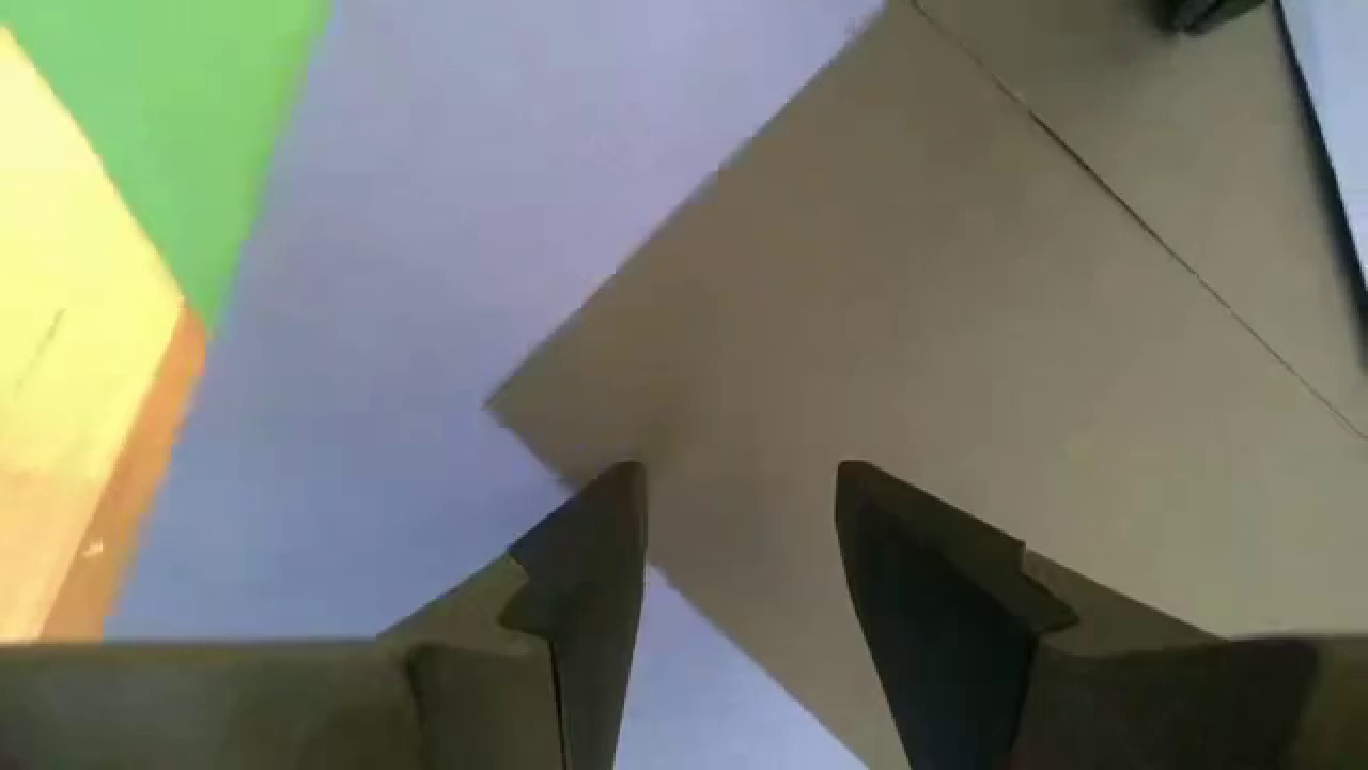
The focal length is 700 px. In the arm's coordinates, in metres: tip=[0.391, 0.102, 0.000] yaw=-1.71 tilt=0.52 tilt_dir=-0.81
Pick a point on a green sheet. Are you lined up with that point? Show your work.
Green sheet: at (174, 73)
Spot straight below the gripper: (718, 496)
Gap right in the picture ≈ -0.080 m
Gap up in the picture ≈ 0.058 m
Picture right, in the arm's axes = (cos(yaw), sin(yaw)) = (cos(-1.71), sin(-1.71)) = (-0.139, -0.990)
Picture up, in the arm's axes = (-sin(yaw), cos(yaw)) = (0.990, -0.139)
Move = gap right × picture right + gap up × picture up = -0.080 × (-0.139, -0.990) + 0.058 × (0.990, -0.139) = (0.069, 0.071) m
Target = tip + move = (0.391, 0.102) + (0.069, 0.071) = (0.460, 0.173) m
Distance to move = √(0.069² + 0.071²) = 0.099 m
Lined up (within 0.02 m)? 0.099 ≥ 0.02, so no
